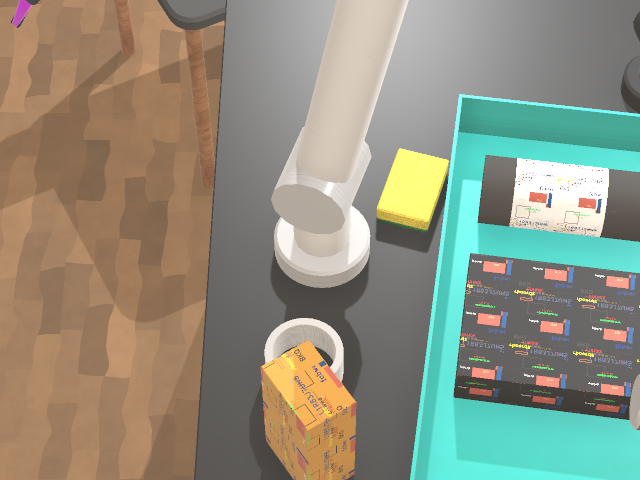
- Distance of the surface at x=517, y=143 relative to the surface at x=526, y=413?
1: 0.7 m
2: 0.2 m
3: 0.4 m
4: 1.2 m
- 3: 0.4 m
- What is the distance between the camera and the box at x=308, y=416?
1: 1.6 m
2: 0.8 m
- 1: 1.6 m
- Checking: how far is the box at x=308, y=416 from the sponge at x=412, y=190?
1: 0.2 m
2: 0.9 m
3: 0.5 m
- 3: 0.5 m
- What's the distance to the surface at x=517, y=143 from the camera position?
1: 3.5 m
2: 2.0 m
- 2: 2.0 m
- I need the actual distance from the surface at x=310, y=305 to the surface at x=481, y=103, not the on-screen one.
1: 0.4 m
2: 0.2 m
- 1: 0.4 m
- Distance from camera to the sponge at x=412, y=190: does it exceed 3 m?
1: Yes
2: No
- 2: No
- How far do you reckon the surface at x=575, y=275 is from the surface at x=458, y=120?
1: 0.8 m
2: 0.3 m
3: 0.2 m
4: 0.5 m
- 2: 0.3 m
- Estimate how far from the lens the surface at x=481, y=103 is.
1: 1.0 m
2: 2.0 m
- 2: 2.0 m
